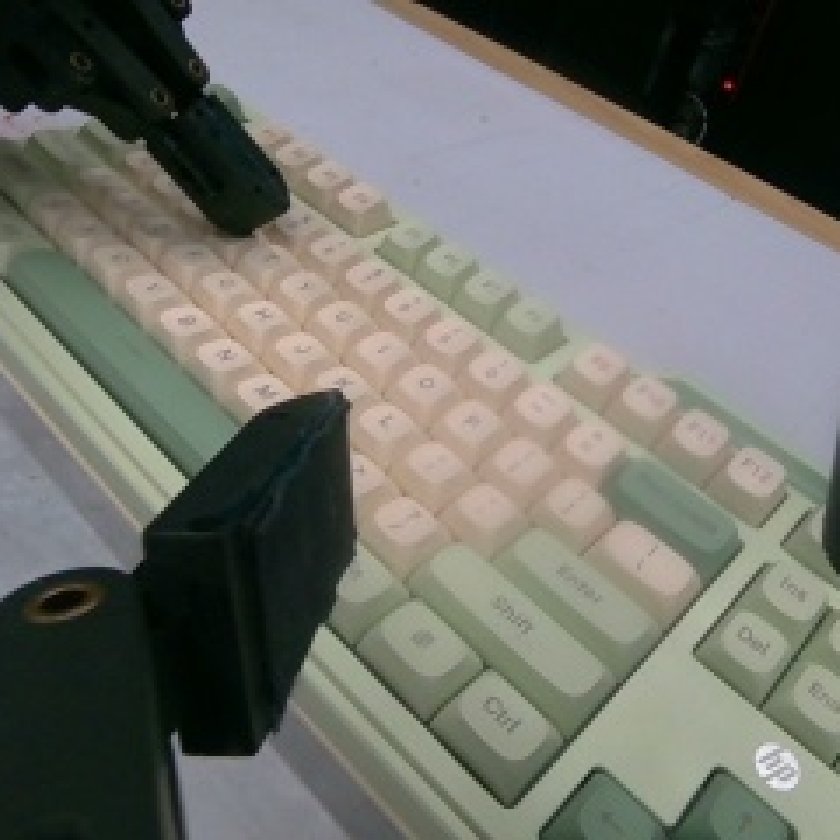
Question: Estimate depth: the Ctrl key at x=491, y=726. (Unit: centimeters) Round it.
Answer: The Ctrl key at x=491, y=726 sits about 15 centimeters away.

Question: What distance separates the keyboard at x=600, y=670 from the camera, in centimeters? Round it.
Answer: Roughly 17 centimeters from the viewpoint.

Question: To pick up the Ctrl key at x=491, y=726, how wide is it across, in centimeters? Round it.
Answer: Just about 2 centimeters.

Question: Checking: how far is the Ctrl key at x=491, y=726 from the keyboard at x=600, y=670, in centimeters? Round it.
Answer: Approximately 3 centimeters.

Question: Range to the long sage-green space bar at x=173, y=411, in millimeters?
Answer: Its depth is about 197 millimeters.

